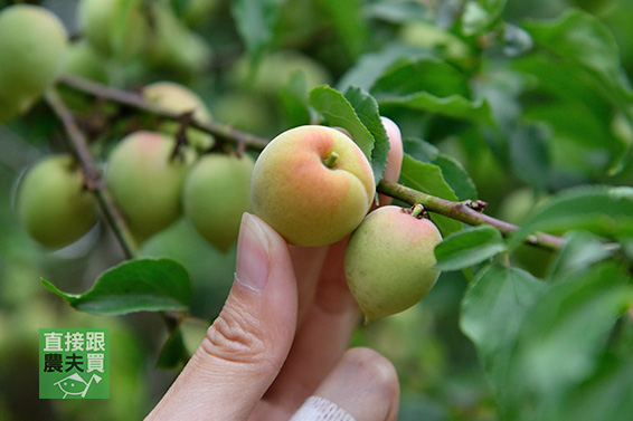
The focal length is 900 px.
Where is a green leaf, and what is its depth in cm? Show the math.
Location: (134, 288)
Edge pixels: (52, 292), (189, 281)
Size in the image = √((189 - 52)² + (292 - 281)²) = 137 px
Real size ≈ 4.9 cm
Distance from the camera = focal length · real size / size in the image = 900 · 4.9 / 137 = 32.2 cm
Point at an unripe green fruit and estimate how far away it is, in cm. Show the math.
Location: (312, 185)
Edge pixels: (253, 174), (372, 195)
Size in the image = √((372 - 253)² + (195 - 174)²) = 121 px
Real size ≈ 3.8 cm
Distance from the camera = focal length · real size / size in the image = 900 · 3.8 / 121 = 28.3 cm
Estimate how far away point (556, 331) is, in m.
0.224
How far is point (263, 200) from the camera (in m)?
0.287
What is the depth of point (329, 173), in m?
0.279
